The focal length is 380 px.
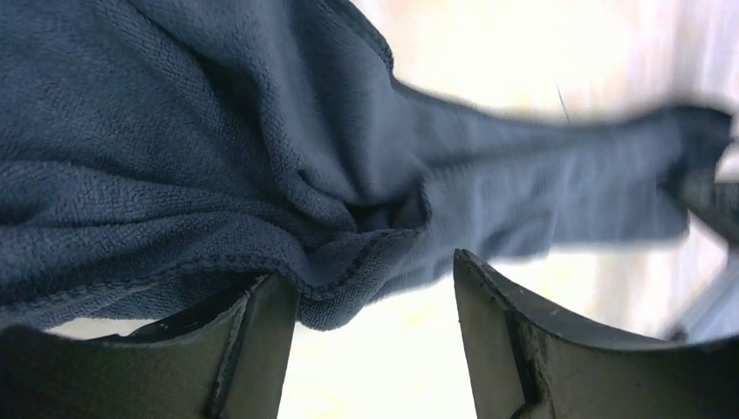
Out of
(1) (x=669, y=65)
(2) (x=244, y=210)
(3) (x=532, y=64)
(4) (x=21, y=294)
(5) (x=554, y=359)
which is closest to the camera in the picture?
(5) (x=554, y=359)

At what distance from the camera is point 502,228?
22.1cm

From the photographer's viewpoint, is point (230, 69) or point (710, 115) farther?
point (710, 115)

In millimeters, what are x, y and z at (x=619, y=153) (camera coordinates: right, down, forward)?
(177, -40, 260)

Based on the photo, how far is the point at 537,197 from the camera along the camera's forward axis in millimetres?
229

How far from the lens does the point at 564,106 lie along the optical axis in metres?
0.226

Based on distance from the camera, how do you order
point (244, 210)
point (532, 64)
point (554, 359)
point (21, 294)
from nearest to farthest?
point (554, 359) < point (21, 294) < point (244, 210) < point (532, 64)

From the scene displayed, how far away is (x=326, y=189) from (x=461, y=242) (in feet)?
0.269

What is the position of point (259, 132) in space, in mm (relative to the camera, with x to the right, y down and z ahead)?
(-38, -27, 131)

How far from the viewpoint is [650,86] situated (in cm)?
27.5

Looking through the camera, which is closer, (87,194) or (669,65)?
(87,194)

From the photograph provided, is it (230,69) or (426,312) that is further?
(426,312)

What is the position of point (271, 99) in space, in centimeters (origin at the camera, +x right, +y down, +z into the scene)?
(-3.1, -3.5, 12.1)

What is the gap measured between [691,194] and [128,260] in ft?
1.232

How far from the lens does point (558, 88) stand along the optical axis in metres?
0.218

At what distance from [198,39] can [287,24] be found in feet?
0.101

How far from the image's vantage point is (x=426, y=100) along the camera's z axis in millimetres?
169

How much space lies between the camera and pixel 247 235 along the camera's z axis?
5.04 inches

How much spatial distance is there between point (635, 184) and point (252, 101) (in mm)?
299

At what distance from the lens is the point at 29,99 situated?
98 mm

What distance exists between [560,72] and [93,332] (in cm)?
25.2

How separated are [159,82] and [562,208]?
24.0cm

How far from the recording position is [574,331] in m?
0.071
